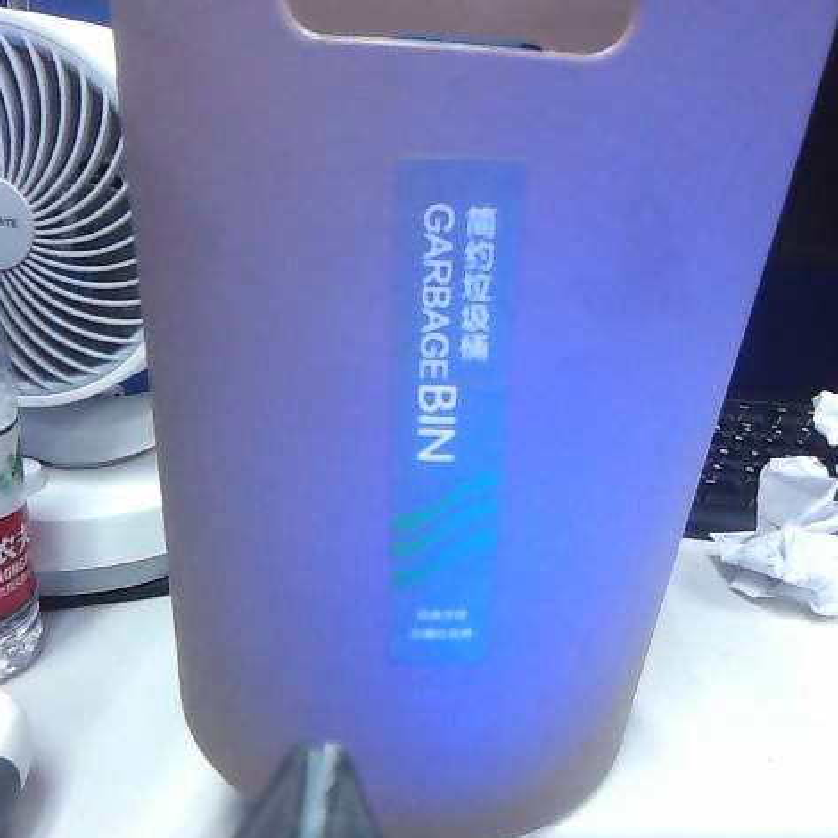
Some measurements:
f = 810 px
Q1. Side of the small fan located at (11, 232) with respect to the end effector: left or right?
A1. The small fan located at (11, 232)? left.

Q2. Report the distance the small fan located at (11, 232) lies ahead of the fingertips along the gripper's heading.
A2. Roughly 0.328 metres.

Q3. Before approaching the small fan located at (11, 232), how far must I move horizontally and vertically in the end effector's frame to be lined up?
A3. You'd move 0.183 metres to the left and 0.029 metres down.

